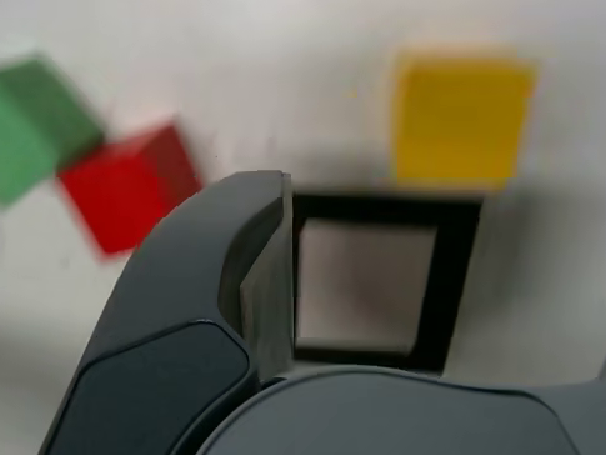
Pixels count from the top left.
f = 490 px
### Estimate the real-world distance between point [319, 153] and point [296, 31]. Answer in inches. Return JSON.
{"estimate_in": 1.9}

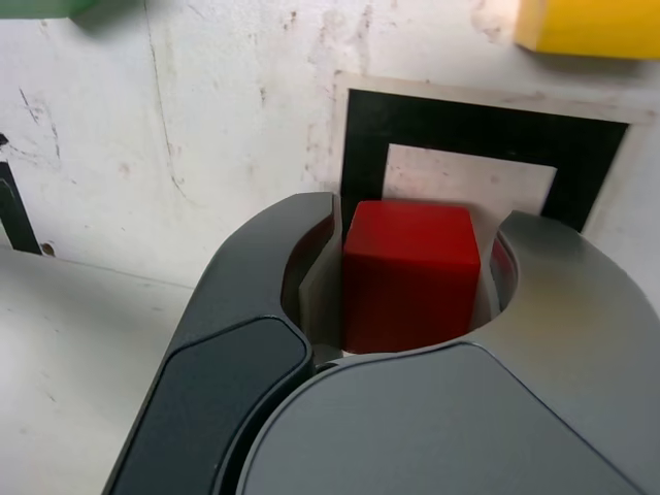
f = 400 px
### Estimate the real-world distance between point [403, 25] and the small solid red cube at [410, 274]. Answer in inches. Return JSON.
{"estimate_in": 3.3}

